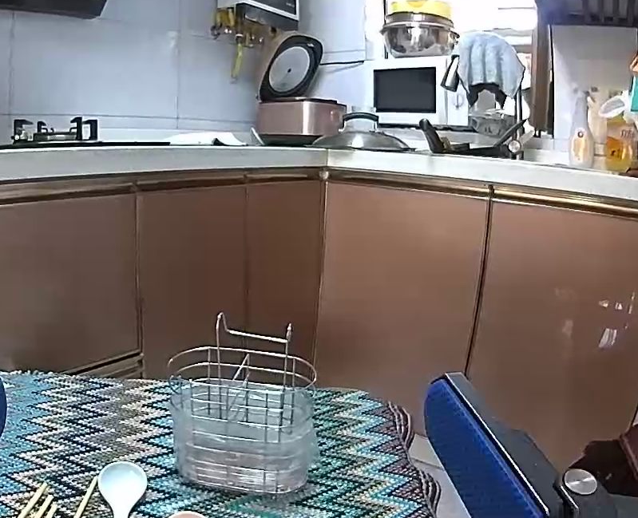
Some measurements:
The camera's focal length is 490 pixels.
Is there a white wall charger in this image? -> No.
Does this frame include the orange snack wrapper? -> No.
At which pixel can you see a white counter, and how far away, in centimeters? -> (45,160), 64.0 cm
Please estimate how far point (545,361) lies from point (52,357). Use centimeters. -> 102.1 cm.
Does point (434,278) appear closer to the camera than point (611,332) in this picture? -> No.
